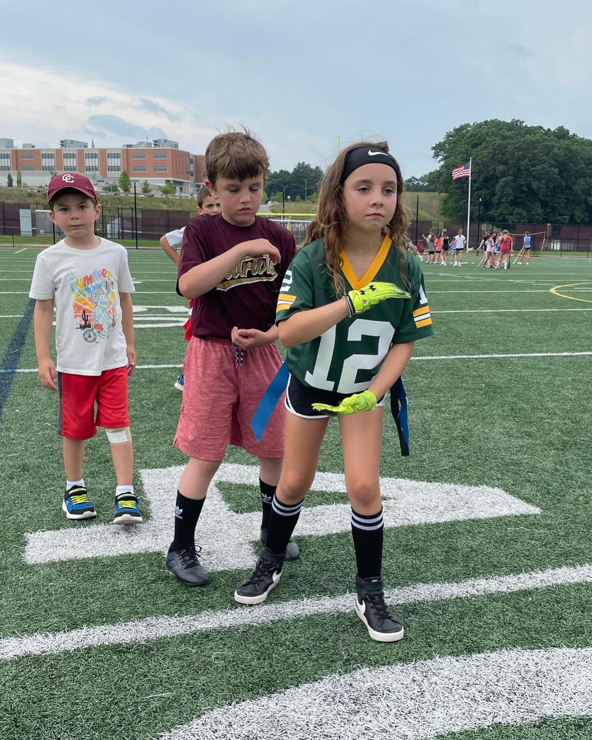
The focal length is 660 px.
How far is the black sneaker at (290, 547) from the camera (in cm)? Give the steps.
Opposite edges: (260, 538), (299, 554)
True size across the line of sight ≈ 19.6 cm
Size in pixels = √((299 − 260)² + (554 − 538)²) = 42 px
Depth = focal length × true size / size in pixels = 660 × 19.6 / 42 = 308.0 cm
